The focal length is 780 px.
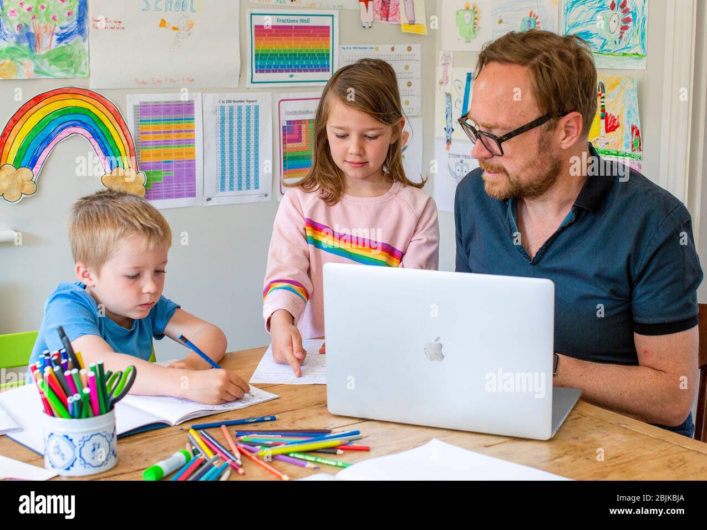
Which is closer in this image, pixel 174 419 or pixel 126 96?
pixel 174 419

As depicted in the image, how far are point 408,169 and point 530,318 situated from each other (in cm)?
219

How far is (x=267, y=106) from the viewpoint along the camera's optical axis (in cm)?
293

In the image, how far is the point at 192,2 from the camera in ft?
8.90

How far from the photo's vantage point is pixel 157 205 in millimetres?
2725

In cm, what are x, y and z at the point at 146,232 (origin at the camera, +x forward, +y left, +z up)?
(156, 42, 6)

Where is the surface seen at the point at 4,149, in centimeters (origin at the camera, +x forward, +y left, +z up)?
(239, 107, 35)

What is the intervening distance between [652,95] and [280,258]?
1204 millimetres

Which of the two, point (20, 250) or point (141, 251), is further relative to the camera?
point (20, 250)

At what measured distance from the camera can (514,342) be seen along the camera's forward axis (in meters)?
1.13

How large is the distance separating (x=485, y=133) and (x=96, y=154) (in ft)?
4.90

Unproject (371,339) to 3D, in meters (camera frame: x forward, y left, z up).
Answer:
(1.23, -0.03, -0.12)

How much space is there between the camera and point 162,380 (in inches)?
53.3

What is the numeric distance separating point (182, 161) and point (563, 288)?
5.36ft

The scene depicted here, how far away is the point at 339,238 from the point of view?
6.59 ft

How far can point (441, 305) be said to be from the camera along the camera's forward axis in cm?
116

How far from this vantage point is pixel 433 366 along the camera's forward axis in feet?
3.94

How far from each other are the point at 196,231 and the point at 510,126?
153 centimetres

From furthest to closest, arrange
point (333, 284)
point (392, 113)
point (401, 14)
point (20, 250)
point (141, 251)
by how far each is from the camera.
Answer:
point (401, 14), point (20, 250), point (392, 113), point (141, 251), point (333, 284)

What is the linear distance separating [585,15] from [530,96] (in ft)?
3.38

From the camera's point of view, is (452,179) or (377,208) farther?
(452,179)

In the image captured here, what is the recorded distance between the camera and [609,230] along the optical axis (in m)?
1.53

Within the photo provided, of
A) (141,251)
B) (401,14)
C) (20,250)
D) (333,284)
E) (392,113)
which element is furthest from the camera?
(401,14)
